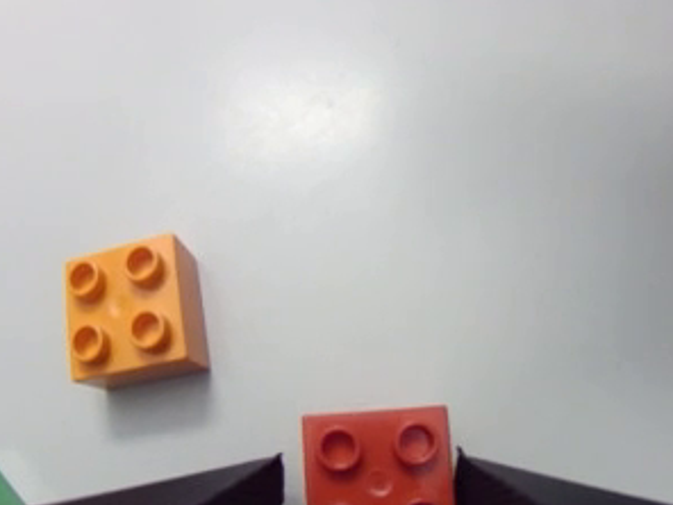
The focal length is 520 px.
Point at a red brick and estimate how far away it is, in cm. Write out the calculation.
Location: (383, 485)
Endpoints: (304, 488), (454, 478)
Size in the image = sqrt((454 - 304)**2 + (488 - 478)**2) = 150 px
Real size ~ 3.5 cm
Distance from the camera = focal length * real size / size in the image = 520 * 3.5 / 150 = 12.1 cm
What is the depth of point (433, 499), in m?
0.11
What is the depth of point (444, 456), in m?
0.12
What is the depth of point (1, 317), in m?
0.13
